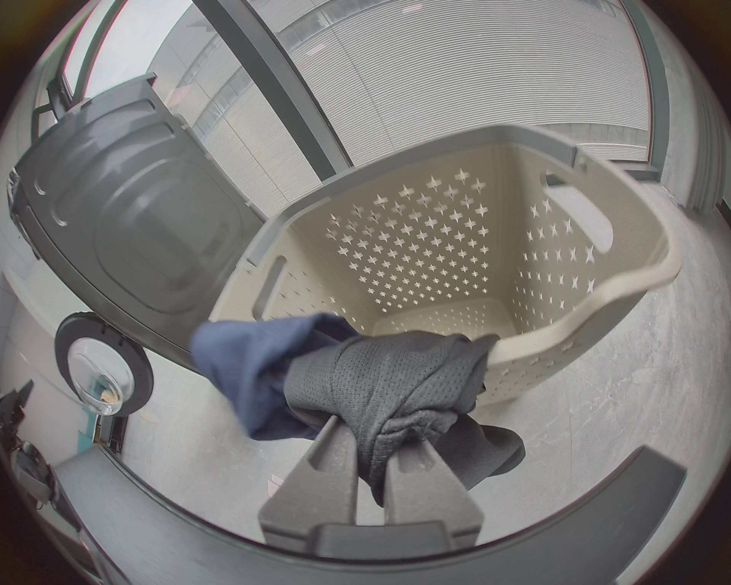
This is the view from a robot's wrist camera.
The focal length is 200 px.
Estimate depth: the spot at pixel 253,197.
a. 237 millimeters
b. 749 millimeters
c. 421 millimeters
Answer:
b
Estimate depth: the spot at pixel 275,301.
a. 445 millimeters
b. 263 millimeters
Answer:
b
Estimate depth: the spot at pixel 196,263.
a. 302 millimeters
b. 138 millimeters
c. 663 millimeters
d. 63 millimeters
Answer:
a
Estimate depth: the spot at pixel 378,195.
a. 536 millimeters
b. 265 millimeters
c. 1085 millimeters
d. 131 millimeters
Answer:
b
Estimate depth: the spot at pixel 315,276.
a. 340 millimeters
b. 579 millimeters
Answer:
a
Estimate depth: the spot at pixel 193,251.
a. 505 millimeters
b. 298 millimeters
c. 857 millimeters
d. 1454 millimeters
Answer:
b
